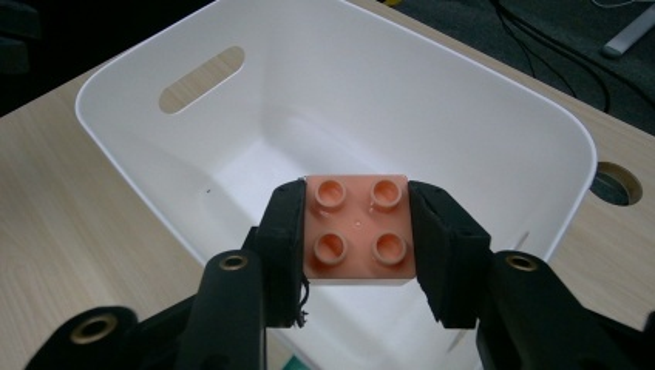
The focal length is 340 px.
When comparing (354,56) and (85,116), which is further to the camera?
(354,56)

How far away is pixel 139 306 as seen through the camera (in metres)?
0.279

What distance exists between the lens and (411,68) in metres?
0.231

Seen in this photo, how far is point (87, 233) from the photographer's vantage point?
0.315 metres

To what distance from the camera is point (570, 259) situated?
0.929ft

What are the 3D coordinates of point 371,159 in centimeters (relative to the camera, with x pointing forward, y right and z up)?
(32.7, 4.3, 2.4)

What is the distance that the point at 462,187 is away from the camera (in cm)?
26.9

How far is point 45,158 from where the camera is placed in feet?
1.194

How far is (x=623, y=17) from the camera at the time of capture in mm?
1419

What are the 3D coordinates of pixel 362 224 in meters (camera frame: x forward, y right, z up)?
(0.098, 0.010, -0.012)

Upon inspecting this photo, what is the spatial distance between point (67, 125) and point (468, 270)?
0.466 meters

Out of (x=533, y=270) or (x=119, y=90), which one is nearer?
(x=533, y=270)

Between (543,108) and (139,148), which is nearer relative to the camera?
(543,108)

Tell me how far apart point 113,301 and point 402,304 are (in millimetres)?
241

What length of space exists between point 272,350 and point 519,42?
1565mm

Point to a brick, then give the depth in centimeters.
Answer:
(357, 228), 9.8 centimeters

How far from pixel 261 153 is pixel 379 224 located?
26.7cm

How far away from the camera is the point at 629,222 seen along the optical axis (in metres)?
0.299
